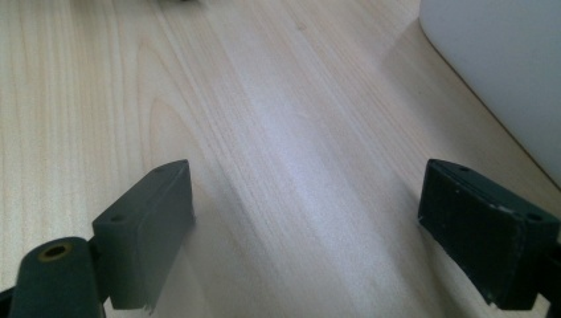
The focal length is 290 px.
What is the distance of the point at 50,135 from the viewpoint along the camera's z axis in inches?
4.78

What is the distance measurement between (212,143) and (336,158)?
0.05 meters

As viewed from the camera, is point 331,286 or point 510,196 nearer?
point 510,196

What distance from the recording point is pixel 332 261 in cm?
9.5

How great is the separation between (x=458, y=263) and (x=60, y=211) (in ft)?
0.43

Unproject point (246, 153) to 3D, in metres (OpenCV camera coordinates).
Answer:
(-0.013, -0.002, 0.116)

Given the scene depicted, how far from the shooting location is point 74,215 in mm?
104

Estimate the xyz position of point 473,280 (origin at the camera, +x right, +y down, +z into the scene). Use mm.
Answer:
(46, 29, 68)

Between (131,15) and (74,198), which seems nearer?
(74,198)

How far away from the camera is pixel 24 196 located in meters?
0.11

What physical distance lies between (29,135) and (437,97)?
17.7 cm

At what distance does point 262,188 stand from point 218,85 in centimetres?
5.7

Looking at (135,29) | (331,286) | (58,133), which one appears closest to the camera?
(331,286)

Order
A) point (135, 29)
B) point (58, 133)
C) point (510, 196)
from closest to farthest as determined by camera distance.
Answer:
point (510, 196) → point (58, 133) → point (135, 29)

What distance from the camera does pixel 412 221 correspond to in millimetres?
101

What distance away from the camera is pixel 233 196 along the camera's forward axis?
0.11 metres

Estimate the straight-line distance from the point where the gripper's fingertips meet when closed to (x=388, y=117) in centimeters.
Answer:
4.6

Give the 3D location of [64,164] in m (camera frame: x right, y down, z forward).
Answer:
(-0.087, 0.003, 0.114)

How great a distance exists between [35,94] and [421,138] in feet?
0.57

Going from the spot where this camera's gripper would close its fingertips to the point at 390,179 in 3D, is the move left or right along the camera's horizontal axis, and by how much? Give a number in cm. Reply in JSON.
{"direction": "right", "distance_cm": 3.3}

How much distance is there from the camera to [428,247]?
0.10m

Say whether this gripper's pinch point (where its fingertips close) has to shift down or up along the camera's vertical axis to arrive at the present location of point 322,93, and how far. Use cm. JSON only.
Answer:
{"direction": "up", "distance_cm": 3.6}

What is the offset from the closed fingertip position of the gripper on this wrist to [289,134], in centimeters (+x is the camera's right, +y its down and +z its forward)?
(-0.5, -1.7, 0.8)

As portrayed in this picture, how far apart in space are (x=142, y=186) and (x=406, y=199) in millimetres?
88

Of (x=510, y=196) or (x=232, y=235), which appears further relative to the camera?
(x=232, y=235)

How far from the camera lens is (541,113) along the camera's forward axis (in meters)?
0.10

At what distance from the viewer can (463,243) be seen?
71 millimetres
